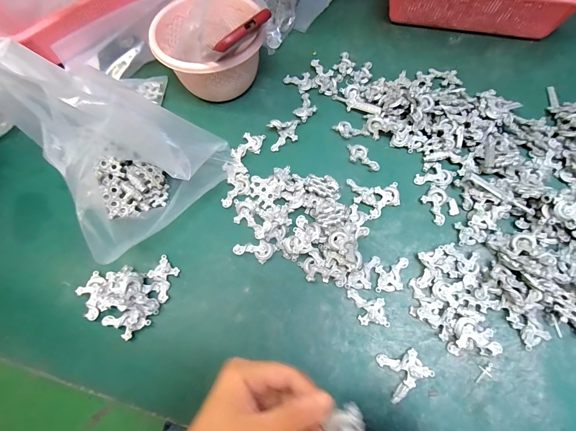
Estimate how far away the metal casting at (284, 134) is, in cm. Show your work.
Opposite edges: (266, 125), (297, 125)
Actual span: about 4.3 cm
Span in pixels = 297 - 266 = 31 px
Focal length: about 310 px
Distance from the camera = focal length * actual span / span in pixels = 310 * 4.3 / 31 = 43.0 cm
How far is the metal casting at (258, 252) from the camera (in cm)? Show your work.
Opposite edges: (237, 244), (271, 257)
Actual span: about 4.3 cm
Span in pixels = sqrt((271 - 237)^2 + (257 - 244)^2) = 36 px
Distance from the camera = focal length * actual span / span in pixels = 310 * 4.3 / 36 = 37.0 cm
